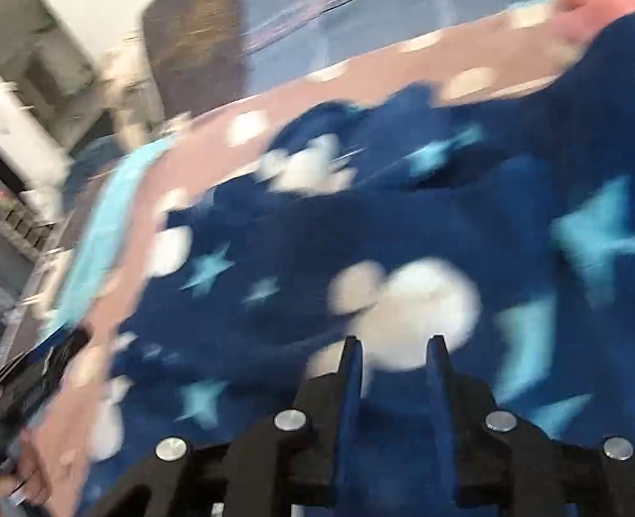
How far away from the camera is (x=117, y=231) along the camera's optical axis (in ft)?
2.34

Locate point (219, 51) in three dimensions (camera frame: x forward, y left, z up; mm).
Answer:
(1013, 315, 601)

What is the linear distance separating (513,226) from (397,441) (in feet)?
0.38

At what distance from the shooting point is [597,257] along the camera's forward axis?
0.415ft

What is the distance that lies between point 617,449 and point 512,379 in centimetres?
8.7

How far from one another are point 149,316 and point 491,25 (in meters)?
0.63

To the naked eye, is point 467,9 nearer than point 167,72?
Yes

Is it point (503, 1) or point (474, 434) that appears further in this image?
point (503, 1)

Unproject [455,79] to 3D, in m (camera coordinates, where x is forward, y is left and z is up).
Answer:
(0.481, -0.187, 0.255)

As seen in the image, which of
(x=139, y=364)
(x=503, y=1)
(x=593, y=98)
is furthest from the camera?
(x=503, y=1)

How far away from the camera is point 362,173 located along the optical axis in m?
0.27

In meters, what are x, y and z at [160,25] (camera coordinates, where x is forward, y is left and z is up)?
(1.081, 0.578, 0.771)

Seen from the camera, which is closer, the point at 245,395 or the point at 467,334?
the point at 467,334

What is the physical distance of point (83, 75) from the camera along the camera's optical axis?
309.8cm

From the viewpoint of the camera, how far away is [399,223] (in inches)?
8.41

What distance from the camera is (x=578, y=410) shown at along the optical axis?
11.4 centimetres

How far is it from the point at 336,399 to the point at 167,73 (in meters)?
1.35

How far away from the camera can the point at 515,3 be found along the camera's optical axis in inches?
20.47

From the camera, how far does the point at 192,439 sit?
22.9 centimetres

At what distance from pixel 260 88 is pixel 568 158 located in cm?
94.4

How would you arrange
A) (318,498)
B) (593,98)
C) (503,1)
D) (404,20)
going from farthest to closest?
(404,20)
(503,1)
(593,98)
(318,498)

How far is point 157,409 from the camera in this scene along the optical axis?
266 mm
